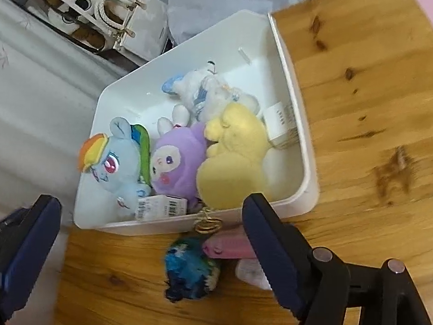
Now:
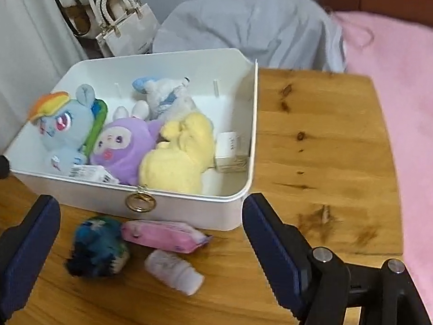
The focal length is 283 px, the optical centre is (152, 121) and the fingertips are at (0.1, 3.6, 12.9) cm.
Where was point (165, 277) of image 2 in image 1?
[257, 282]
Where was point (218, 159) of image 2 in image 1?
[273, 140]
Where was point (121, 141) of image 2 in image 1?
[171, 161]
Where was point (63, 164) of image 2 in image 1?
[128, 201]
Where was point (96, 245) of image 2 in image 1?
[185, 271]
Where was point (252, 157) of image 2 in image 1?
[301, 126]
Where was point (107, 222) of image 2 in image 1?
[188, 244]
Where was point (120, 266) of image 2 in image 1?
[214, 283]
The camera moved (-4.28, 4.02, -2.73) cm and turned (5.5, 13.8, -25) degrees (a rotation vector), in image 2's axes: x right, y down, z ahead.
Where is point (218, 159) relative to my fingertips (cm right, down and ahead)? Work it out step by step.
In image 1: (273, 140)
Lens distortion: too large to triangulate
Depth by eye ≈ 32.2 cm
Right of the camera ≈ 7.7 cm
Down from the camera ≈ 4.4 cm
Offset = (right, down, depth) - fingertips = (7.7, 4.4, 32.2) - (0.1, 3.6, 12.9) = (7.6, 0.8, 19.3) cm
Would closing now pinch that exact spot? no
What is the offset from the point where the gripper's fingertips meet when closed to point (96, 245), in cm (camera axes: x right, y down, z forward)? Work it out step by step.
In image 1: (185, 271)
Lens distortion: significant, but it mostly cancels in the depth
Corrected for the turn = (185, 271) rotated by (-5.5, -13.8, 25) degrees = (39, 297)
Shift in x = 39 - 96 = -57 px
Pixels from centre = 39 - 152 = -113 px
Depth = (focal length · move right - pixels from centre · move ahead) / shift = (283 · (-4.28) - (-113) · (-2.73)) / (-57) = (-1211.24 - 308.49) / (-57) = -1519.73 / (-57) = 26.7 cm
Right of the camera ≈ -5.7 cm
Down from the camera ≈ 12.7 cm
Offset = (right, down, depth) - fingertips = (-5.7, 12.7, 26.7) - (0.1, 3.6, 12.9) = (-5.8, 9.1, 13.8) cm
Would closing now pinch that exact spot? no
